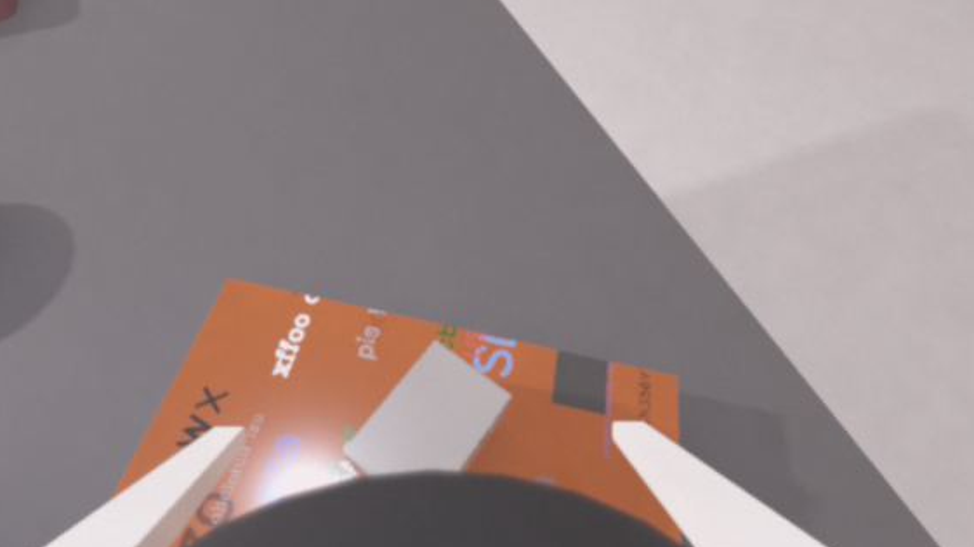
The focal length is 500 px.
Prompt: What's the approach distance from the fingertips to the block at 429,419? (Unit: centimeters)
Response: approximately 1.1 cm

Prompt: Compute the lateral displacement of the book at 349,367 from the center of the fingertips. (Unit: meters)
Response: left: 0.029 m

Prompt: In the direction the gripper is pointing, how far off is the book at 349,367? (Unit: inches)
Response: approximately 1.9 in

